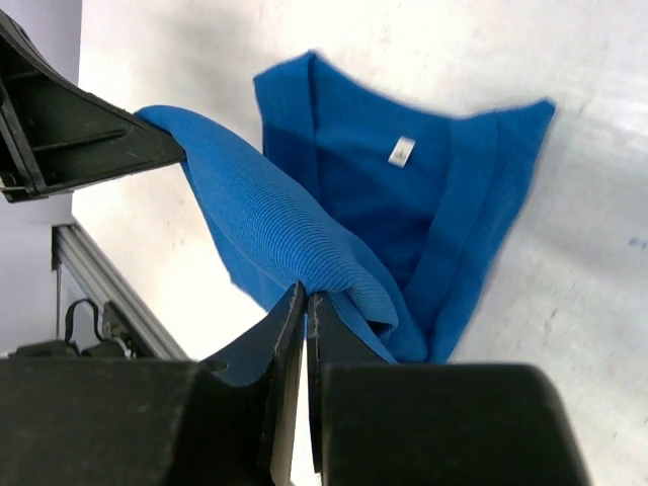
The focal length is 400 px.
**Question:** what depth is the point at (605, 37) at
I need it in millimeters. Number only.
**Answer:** 187

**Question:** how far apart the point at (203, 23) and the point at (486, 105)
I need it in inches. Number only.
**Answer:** 11.5

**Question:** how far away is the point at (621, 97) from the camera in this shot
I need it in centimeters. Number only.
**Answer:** 18.6

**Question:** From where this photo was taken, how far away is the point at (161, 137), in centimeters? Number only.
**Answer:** 23.7

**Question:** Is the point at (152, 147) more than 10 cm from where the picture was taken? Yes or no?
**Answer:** Yes.

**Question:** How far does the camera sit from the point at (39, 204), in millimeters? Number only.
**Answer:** 690

